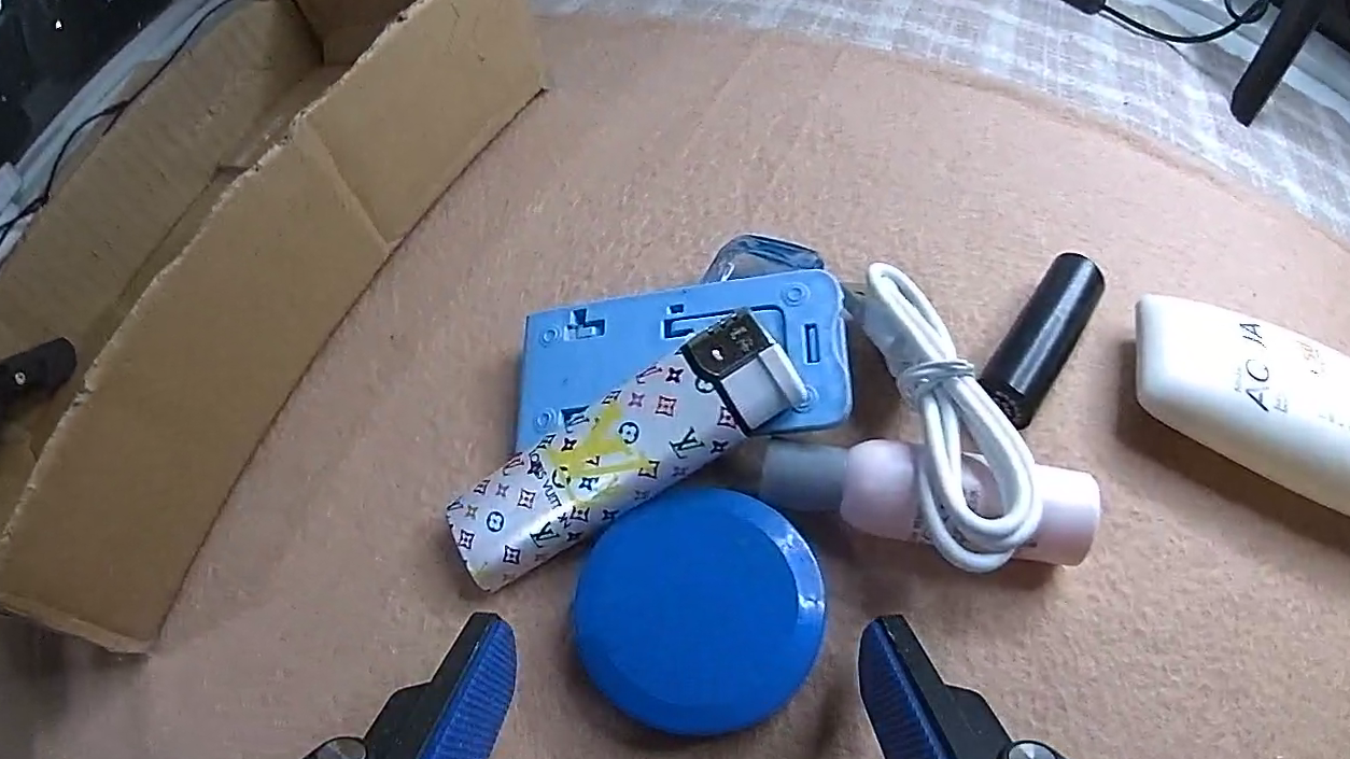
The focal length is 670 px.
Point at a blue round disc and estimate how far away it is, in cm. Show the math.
Location: (702, 591)
Endpoints: (573, 612), (825, 612)
Apparent span = 825 - 573 = 252 px
True span ≈ 4.9 cm
Depth = focal length × true span / apparent span = 670 × 4.9 / 252 = 13.0 cm
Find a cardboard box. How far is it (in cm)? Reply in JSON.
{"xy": [206, 247], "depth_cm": 12.4}
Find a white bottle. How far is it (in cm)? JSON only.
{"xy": [1240, 407], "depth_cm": 11.8}
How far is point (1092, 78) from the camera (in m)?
0.203
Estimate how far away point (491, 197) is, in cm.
20.1
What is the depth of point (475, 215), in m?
0.198
